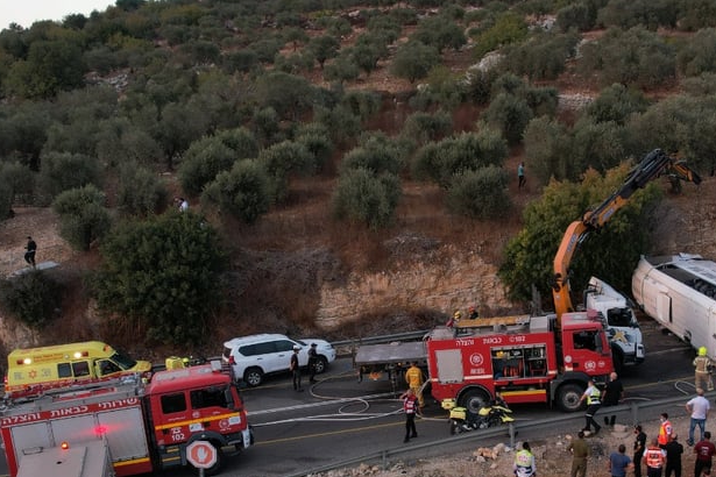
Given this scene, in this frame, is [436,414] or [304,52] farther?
[304,52]

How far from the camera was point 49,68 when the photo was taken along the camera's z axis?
198ft

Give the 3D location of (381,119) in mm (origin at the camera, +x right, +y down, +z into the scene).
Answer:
(1410, -6859, 47155)

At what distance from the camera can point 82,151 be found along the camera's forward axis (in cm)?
4135

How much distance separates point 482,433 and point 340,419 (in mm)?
5418

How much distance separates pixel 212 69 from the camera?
59852 millimetres

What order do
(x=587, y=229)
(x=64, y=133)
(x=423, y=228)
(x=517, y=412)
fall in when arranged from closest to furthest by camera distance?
(x=517, y=412) → (x=587, y=229) → (x=423, y=228) → (x=64, y=133)

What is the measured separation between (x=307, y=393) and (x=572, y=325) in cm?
896

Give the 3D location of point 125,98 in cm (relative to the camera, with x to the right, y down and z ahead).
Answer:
(-1448, -860, 5117)

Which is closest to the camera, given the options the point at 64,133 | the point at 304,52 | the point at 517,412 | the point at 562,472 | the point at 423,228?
the point at 562,472

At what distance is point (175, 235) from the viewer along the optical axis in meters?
29.3

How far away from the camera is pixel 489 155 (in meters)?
35.4

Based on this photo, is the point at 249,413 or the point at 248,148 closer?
the point at 249,413

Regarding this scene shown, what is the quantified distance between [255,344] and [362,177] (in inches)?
377

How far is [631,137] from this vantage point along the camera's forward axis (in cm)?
3489

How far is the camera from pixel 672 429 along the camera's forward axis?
17.9 meters

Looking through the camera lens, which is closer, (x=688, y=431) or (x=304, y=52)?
(x=688, y=431)

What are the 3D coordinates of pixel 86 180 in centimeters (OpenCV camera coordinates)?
(-1243, -255, 3729)

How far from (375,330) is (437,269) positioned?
3635 mm

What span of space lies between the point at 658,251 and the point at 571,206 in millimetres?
6397

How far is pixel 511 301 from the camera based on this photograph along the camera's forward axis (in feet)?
99.7

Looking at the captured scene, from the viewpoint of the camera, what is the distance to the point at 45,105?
52.7 m

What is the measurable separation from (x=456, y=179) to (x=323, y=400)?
13.0 metres
